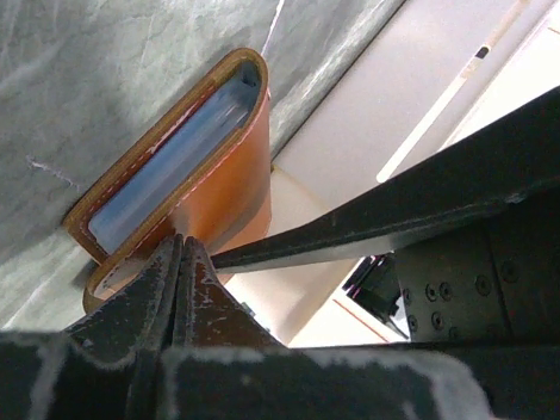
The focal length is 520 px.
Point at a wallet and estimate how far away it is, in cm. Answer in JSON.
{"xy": [182, 186], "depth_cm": 14.0}
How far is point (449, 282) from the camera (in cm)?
16.8
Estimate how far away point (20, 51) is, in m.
0.086
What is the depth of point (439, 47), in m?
0.250
